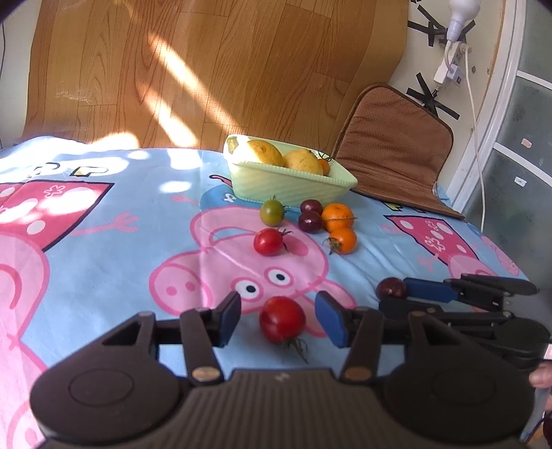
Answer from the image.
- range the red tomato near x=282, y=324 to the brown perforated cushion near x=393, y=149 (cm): 57
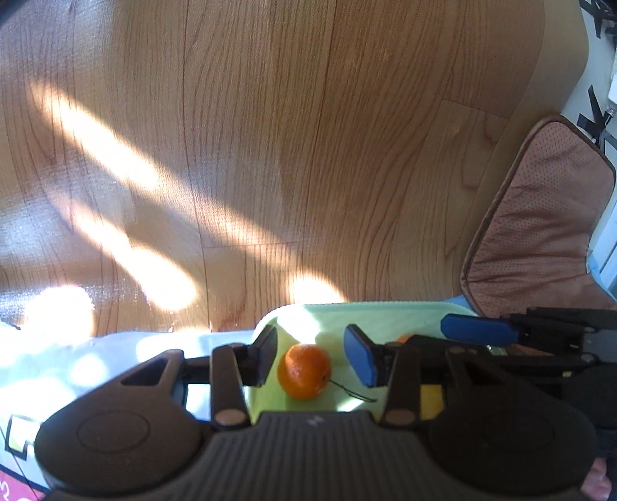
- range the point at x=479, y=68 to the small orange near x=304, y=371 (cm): 25
